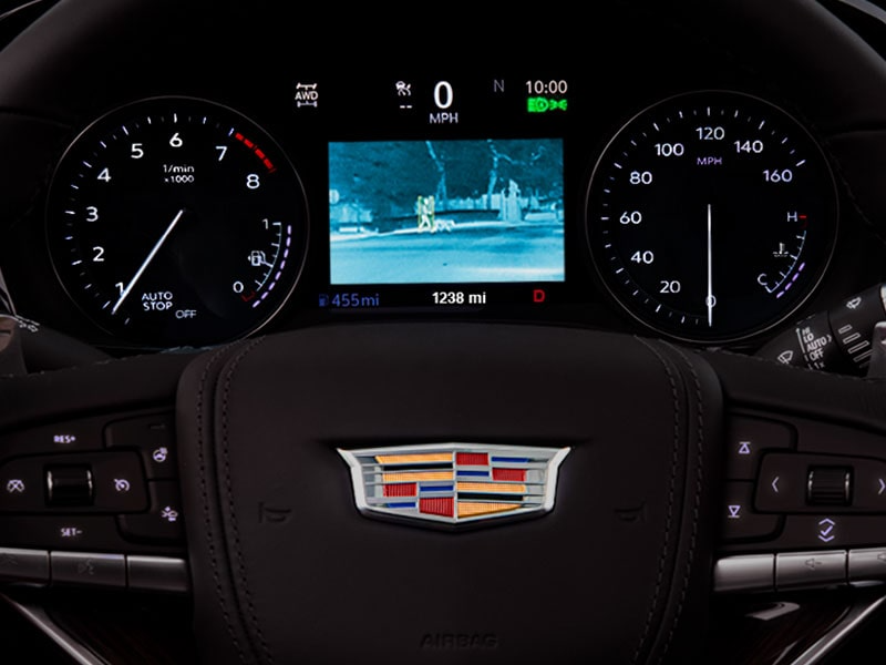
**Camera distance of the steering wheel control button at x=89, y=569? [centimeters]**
80.9 cm

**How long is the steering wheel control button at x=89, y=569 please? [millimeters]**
25 mm

